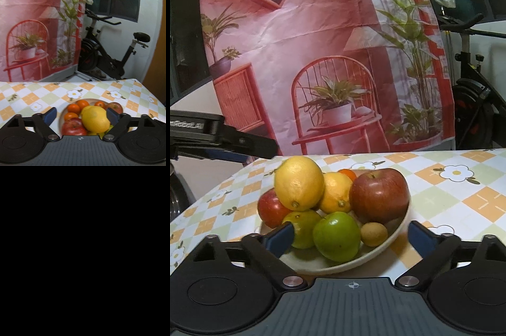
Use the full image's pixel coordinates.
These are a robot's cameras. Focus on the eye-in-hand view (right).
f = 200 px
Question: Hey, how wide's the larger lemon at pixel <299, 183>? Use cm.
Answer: about 5.4 centimeters

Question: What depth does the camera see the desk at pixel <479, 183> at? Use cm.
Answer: about 24.1 centimeters

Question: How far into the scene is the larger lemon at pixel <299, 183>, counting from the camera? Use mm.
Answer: about 187 millimeters

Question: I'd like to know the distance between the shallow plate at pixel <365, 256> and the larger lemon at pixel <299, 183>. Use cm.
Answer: about 9.2 centimeters

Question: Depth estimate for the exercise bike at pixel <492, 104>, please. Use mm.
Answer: about 861 millimeters

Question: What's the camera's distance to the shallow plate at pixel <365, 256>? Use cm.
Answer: about 15.7 centimeters

